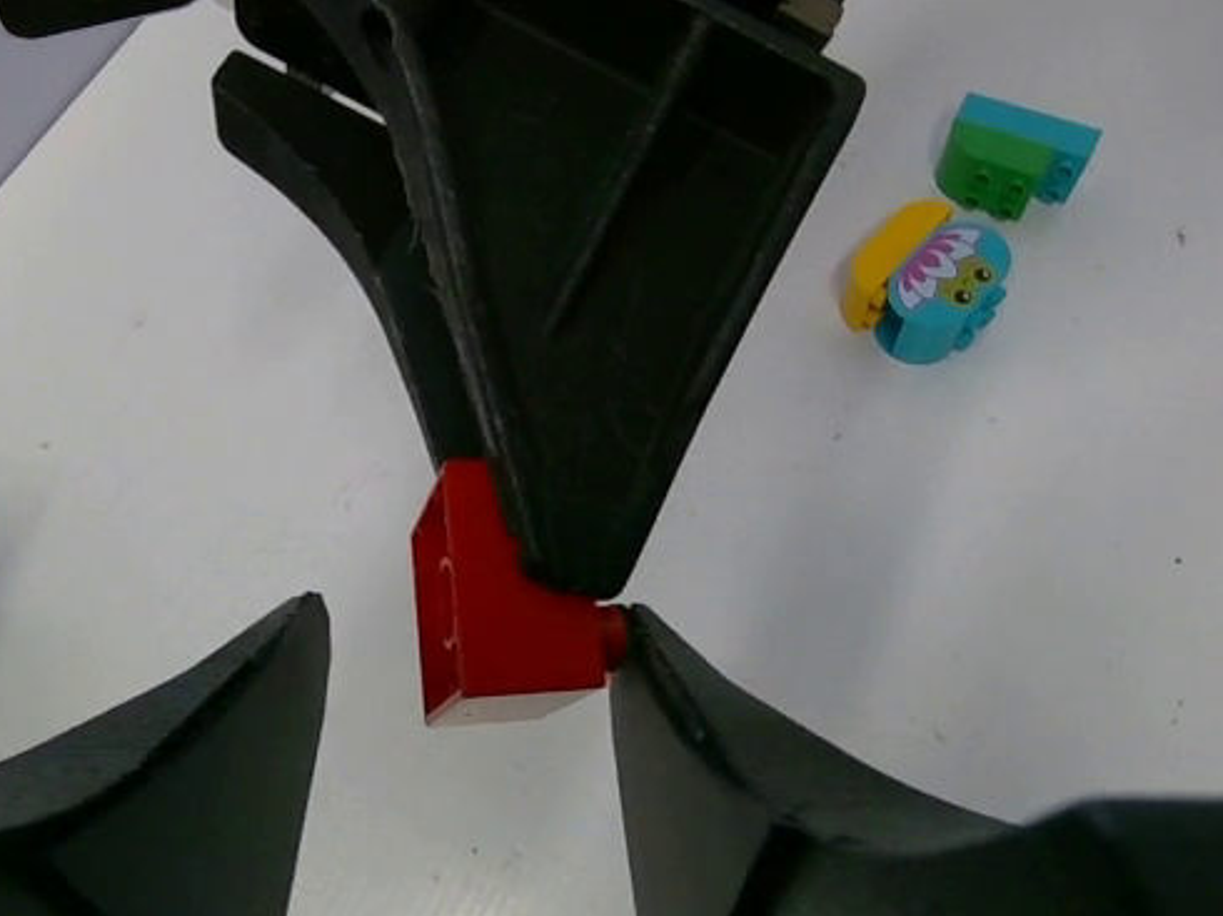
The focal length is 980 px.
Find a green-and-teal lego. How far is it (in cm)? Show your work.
Pixel: (1009, 153)
Edge pixels: (948, 141), (1076, 183)
Apparent size = sqrt((1076 - 948)^2 + (183 - 141)^2) = 135 px
Real size ≈ 6.3 cm
Distance from the camera = focal length * real size / apparent size = 980 * 6.3 / 135 = 45.7 cm
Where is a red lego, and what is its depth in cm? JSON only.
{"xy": [515, 647], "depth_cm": 12.6}
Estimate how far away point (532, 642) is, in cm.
12.6
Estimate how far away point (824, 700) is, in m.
0.40
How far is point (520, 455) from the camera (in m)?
0.13
